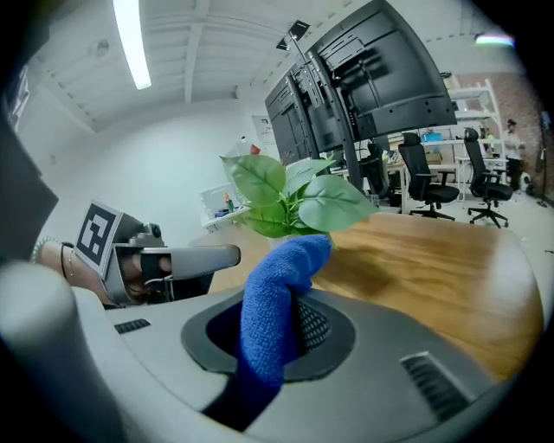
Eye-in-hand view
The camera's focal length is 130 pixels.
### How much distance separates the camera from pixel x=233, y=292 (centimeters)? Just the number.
8.8

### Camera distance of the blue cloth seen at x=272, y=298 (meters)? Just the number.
0.069

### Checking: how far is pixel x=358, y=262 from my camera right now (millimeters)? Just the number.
199

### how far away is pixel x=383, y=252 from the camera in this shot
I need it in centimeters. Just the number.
19.5

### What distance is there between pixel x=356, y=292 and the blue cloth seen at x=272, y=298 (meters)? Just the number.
0.149

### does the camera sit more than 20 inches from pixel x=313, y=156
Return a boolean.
True

